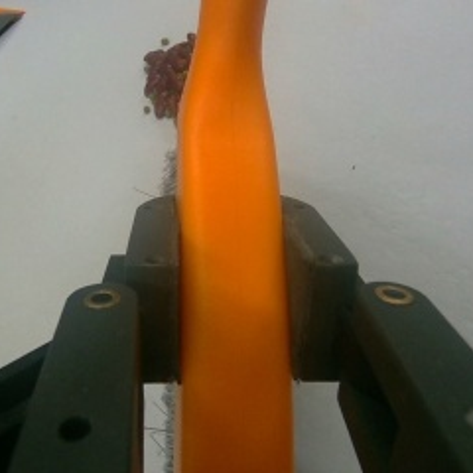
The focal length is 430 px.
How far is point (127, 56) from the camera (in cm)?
30.7
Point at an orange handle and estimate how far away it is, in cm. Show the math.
Position in the image: (235, 389)
Opposite edges: (180, 236), (282, 236)
Apparent size = 282 − 180 = 102 px
True size ≈ 2.0 cm
Depth = focal length × true size ÷ apparent size = 430 × 2.0 ÷ 102 = 8.4 cm
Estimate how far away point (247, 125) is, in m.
0.08
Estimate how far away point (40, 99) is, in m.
0.32
